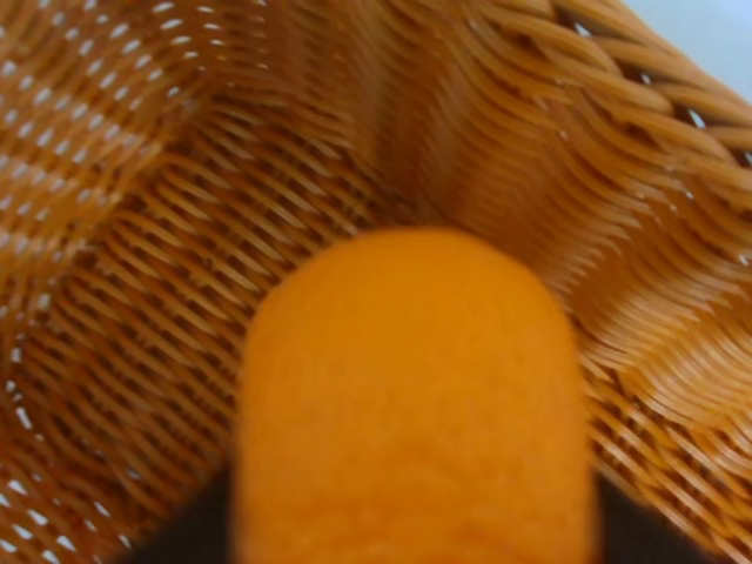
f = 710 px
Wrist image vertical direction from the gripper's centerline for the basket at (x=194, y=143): Up.
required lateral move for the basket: Left.
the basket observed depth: 0.20 m.
